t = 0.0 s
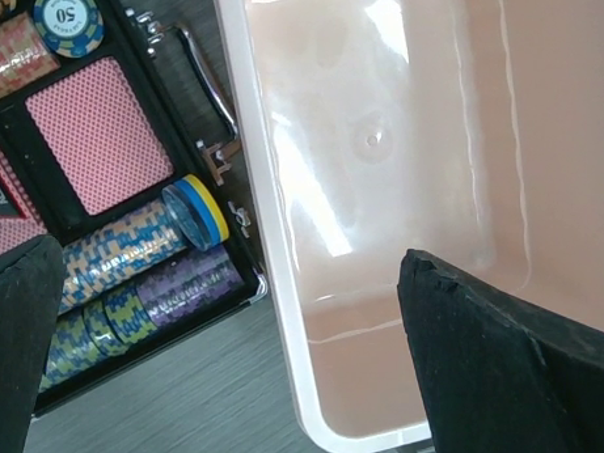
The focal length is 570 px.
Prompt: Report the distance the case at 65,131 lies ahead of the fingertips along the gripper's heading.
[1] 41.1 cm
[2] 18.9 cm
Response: 2

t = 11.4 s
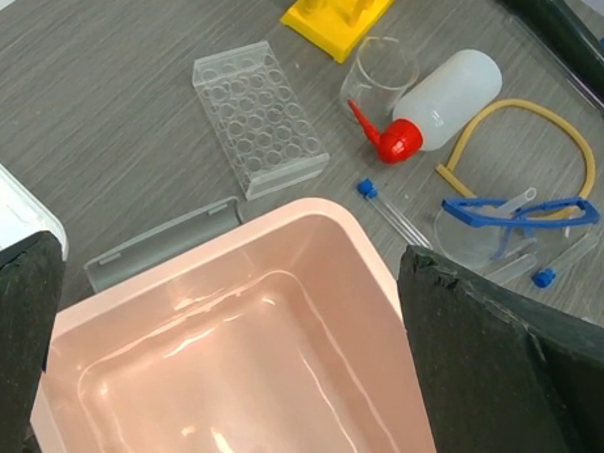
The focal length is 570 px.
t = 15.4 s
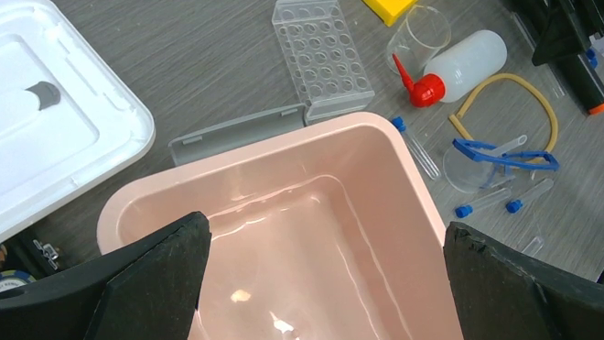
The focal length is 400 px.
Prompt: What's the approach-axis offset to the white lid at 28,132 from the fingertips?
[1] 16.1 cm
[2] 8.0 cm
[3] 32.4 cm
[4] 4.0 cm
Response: 1

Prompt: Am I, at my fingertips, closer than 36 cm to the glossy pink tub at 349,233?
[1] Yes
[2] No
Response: 1

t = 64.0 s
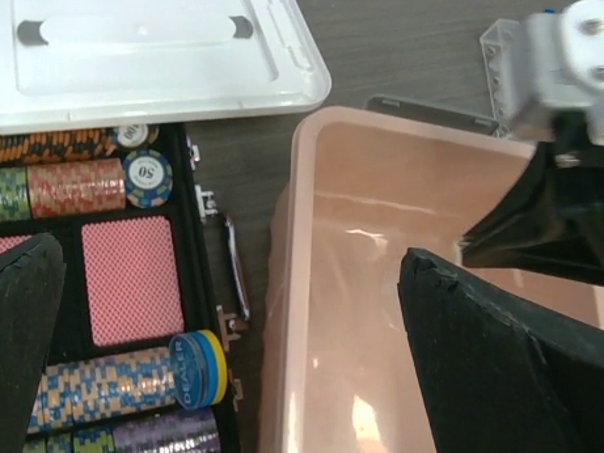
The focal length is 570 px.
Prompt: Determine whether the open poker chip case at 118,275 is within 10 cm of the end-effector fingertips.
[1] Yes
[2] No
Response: 2

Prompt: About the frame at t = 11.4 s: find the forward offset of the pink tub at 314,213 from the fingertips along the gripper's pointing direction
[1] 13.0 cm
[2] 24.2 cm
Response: 1

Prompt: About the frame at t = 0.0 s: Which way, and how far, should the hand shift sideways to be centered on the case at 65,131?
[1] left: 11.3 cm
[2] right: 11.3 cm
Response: 1

